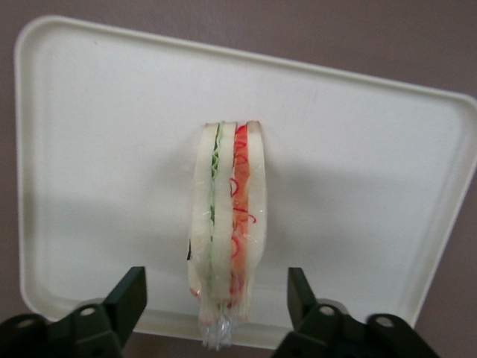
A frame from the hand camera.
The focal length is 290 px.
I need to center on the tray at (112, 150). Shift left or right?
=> Left.
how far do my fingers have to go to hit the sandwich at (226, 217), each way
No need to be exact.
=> 0 centimetres to the right, 3 centimetres up, 2 centimetres forward.
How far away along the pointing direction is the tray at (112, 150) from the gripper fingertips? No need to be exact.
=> 10 centimetres.
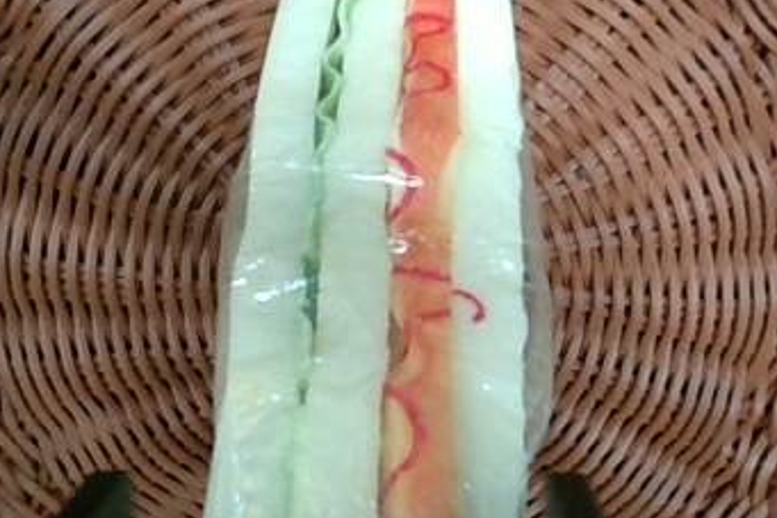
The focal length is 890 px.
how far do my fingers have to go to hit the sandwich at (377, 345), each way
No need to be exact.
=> 1 centimetre to the right, 4 centimetres up, 2 centimetres back.
